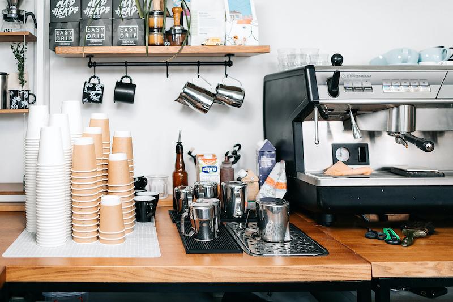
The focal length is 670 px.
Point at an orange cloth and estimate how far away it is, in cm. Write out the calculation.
Pixel: (346, 170)
Edge pixels: (324, 171), (372, 170)
Span in pixels = sqrt((372 - 324)^2 + (171 - 170)^2) = 48 px
Actual span ≈ 14.8 cm
Distance = focal length * actual span / span in pixels = 670 * 14.8 / 48 = 206.6 cm
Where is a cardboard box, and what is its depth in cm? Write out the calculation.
Pixel: (265, 160)
Edge pixels: (261, 185), (268, 140)
Span in pixels = sqrt((268 - 261)^2 + (185 - 140)^2) = 46 px
Actual span ≈ 15.6 cm
Distance = focal length * actual span / span in pixels = 670 * 15.6 / 46 = 227.2 cm
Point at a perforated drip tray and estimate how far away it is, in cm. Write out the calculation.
Pixel: (275, 248)
Edge pixels: (226, 229), (327, 251)
Span in pixels = sqrt((327 - 226)^2 + (251 - 229)^2) = 103 px
Actual span ≈ 28.6 cm
Distance = focal length * actual span / span in pixels = 670 * 28.6 / 103 = 186.0 cm
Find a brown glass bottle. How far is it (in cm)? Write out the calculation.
Pixel: (179, 170)
Edge pixels: (175, 209), (180, 133)
Span in pixels = sqrt((180 - 175)^2 + (209 - 133)^2) = 76 px
Actual span ≈ 26.5 cm
Distance = focal length * actual span / span in pixels = 670 * 26.5 / 76 = 233.6 cm
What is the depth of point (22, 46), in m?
2.370
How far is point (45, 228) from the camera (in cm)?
182.6
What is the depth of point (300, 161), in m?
2.126
